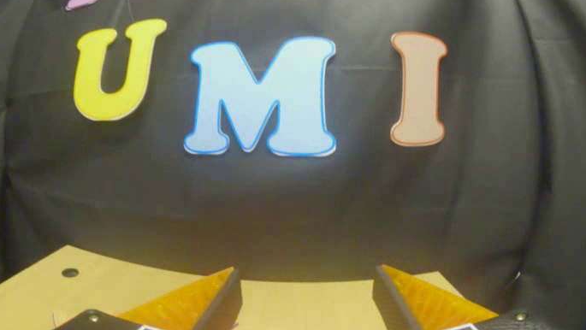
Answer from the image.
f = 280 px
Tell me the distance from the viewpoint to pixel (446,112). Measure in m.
Depth: 0.623 metres.
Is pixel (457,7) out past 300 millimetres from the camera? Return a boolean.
true
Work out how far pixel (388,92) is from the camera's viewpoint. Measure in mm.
Approximately 631 millimetres.
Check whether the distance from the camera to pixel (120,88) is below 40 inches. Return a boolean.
true
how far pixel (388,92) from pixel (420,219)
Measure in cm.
That's roughly 37.5 centimetres.
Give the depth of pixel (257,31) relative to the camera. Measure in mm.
Around 659 millimetres.
